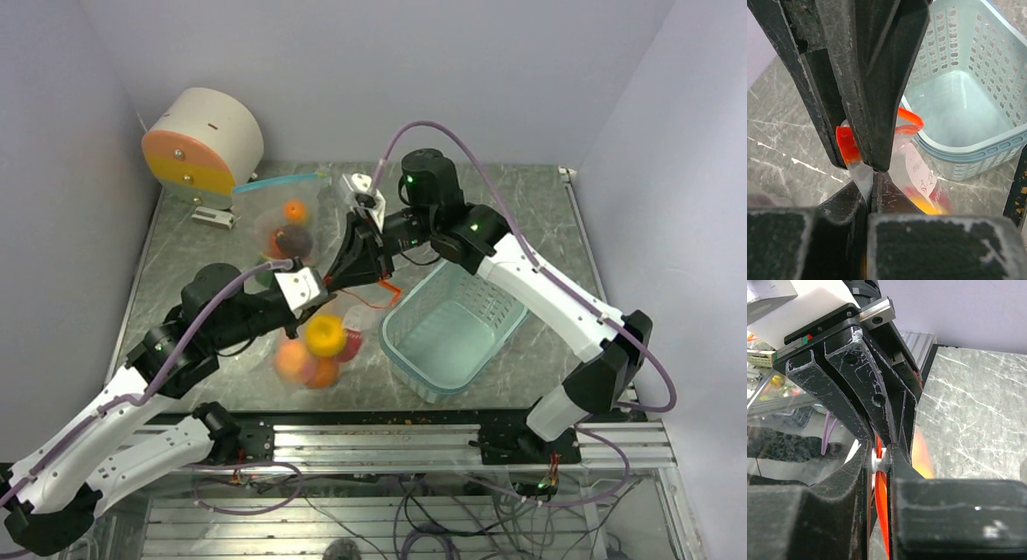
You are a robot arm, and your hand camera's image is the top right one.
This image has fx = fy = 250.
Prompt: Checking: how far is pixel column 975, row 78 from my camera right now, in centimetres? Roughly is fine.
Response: Depth: 51 cm.

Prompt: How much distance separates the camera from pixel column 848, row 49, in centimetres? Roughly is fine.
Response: Pixel column 848, row 49 sits about 8 cm away.

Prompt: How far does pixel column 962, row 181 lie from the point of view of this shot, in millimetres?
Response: 435 mm, roughly.

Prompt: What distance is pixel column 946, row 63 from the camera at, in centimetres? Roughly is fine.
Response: 53 cm.

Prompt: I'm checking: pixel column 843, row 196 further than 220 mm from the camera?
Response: no

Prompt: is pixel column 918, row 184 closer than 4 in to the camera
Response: no

